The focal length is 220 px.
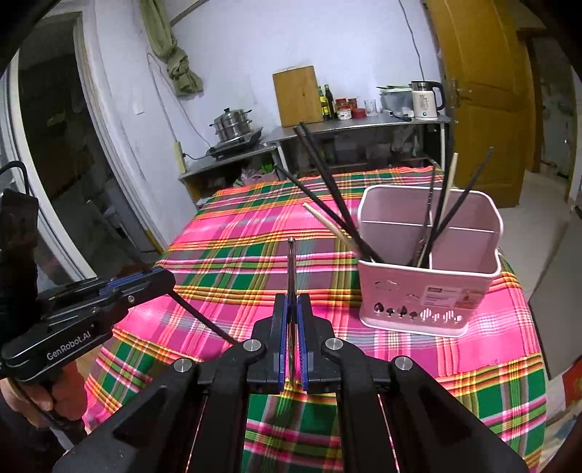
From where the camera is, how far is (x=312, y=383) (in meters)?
0.064

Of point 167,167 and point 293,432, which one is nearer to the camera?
point 293,432

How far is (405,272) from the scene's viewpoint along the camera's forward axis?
0.176 metres

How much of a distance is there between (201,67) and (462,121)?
1.926 meters

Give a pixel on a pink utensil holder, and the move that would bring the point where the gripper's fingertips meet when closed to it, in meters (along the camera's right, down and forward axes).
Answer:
[428,275], offset (0.120, -0.009, 0.037)

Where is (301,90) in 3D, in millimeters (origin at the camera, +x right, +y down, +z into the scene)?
(83, -1080, 1305)

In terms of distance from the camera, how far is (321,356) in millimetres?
75

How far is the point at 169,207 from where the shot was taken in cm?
135.2

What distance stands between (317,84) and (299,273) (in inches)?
57.84

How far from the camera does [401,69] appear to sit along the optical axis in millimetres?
1079

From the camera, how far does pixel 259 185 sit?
27.78 inches

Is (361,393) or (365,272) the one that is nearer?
(361,393)

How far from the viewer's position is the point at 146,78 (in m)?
0.957

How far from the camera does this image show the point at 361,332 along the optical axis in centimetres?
25.1

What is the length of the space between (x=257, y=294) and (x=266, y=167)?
1.150 metres

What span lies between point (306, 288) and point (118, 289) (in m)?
0.259

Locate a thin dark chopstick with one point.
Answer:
(291, 270)

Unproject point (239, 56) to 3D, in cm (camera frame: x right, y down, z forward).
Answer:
(-37.6, -141.2, 120.9)

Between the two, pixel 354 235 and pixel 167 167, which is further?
pixel 167 167
